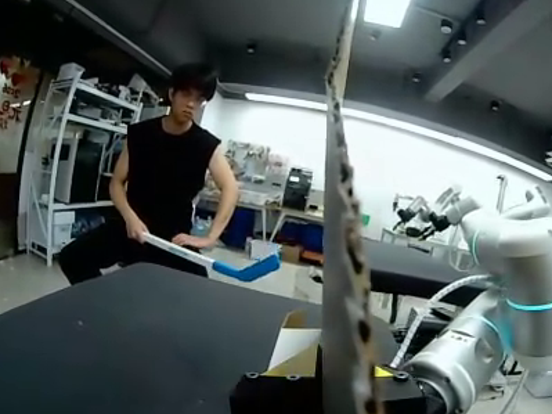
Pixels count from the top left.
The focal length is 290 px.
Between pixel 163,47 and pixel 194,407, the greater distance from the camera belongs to pixel 163,47.
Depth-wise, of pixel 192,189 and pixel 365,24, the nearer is pixel 192,189.
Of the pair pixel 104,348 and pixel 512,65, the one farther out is pixel 512,65.
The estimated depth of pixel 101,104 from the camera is 9.1 ft.
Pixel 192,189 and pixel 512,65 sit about 13.2 ft from each other.
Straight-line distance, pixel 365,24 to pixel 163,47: 9.2 ft.
